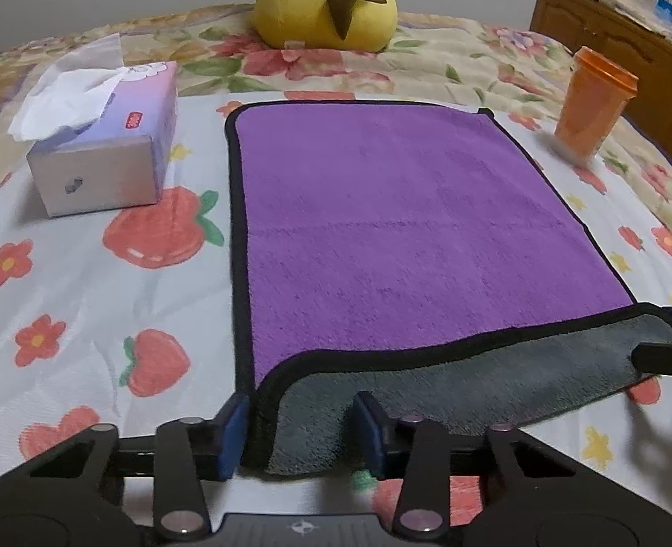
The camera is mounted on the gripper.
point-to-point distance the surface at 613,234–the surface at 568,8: 1.64m
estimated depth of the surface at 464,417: 0.17m
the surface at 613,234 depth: 0.32m
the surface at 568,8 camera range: 1.25m
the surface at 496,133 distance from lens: 0.39m
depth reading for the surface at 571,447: 0.17m
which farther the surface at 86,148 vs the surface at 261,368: the surface at 86,148
